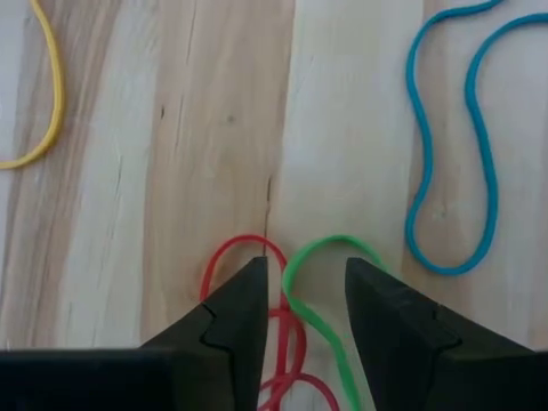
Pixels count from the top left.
The point at x=396, y=133 is at a depth of 5 inches.
Measured from the camera, the point at x=102, y=319 is 5 inches away.
The point at x=21, y=268 is at a depth of 5 inches.
The distance from the point at x=433, y=211 to the point at x=69, y=71 is 5 inches.
